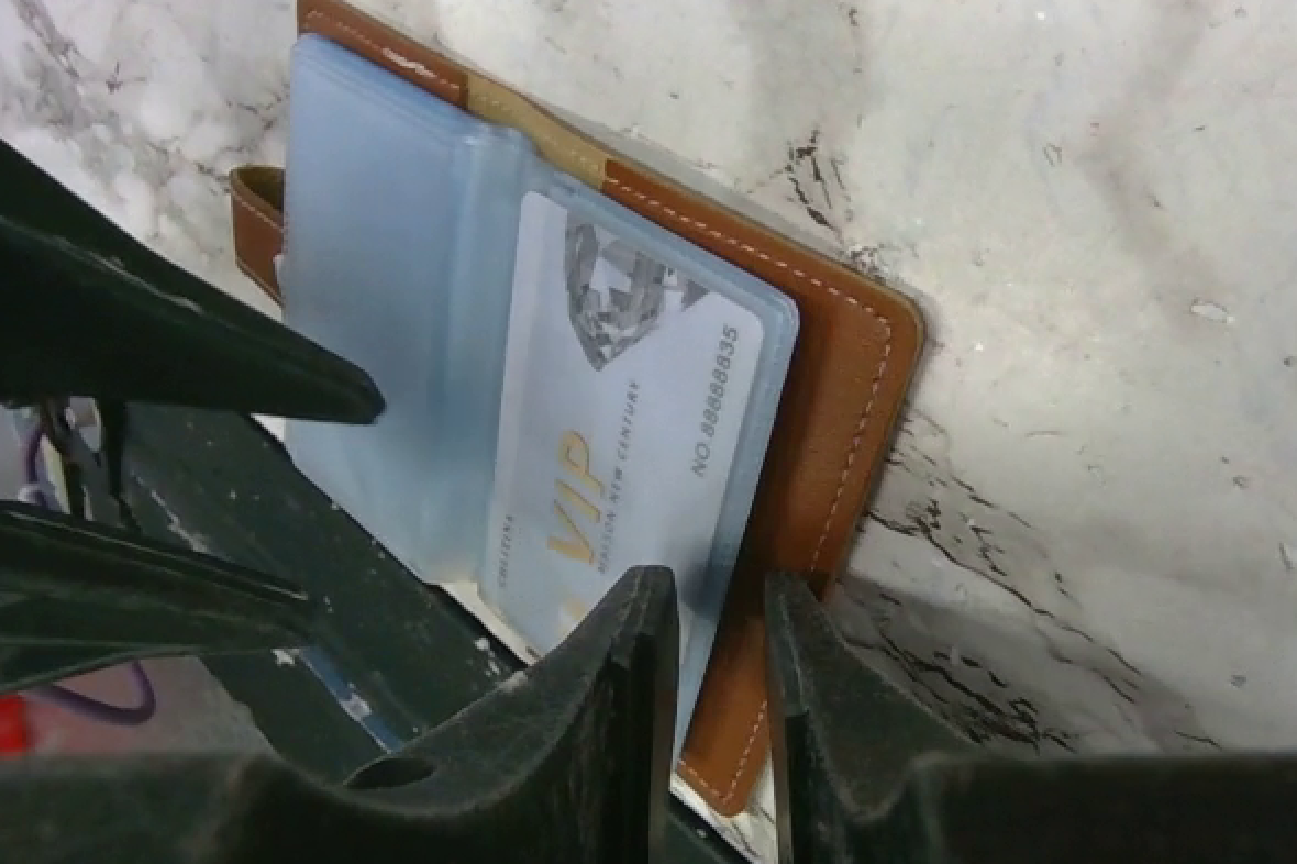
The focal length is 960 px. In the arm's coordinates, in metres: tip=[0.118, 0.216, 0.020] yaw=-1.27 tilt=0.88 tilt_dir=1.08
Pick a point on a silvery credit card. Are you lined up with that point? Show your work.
Silvery credit card: at (647, 350)
Spot straight below the gripper: (726, 585)
Gap right in the image ≈ -0.014 m
Gap up in the image ≈ 0.036 m
Image right, in the arm's axes = (cos(yaw), sin(yaw)) = (cos(-1.27), sin(-1.27)) = (0.296, -0.955)
Image up, in the arm's axes = (-sin(yaw), cos(yaw)) = (0.955, 0.296)
Move = gap right · image right + gap up · image up = -0.014 · (0.296, -0.955) + 0.036 · (0.955, 0.296) = (0.030, 0.024) m
Goal = tip + move = (0.118, 0.216) + (0.030, 0.024) = (0.148, 0.240) m
Length of the move = √(0.030² + 0.024²) = 0.038 m
Lined up (within 0.02 m)? 0.038 ≥ 0.02, so no
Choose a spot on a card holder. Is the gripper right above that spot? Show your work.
Card holder: at (860, 319)
Spot straight below the gripper: (726, 585)
Gap right in the image ≈ 0.022 m
Gap up in the image ≈ 0.043 m
Image right, in the arm's axes = (cos(yaw), sin(yaw)) = (cos(-1.27), sin(-1.27)) = (0.296, -0.955)
Image up, in the arm's axes = (-sin(yaw), cos(yaw)) = (0.955, 0.296)
Move = gap right · image right + gap up · image up = 0.022 · (0.296, -0.955) + 0.043 · (0.955, 0.296) = (0.048, -0.008) m
Goal = tip + move = (0.118, 0.216) + (0.048, -0.008) = (0.166, 0.208) m
Length of the move = √(0.048² + (-0.008)²) = 0.049 m
Lined up (within 0.02 m)? 0.049 ≥ 0.02, so no
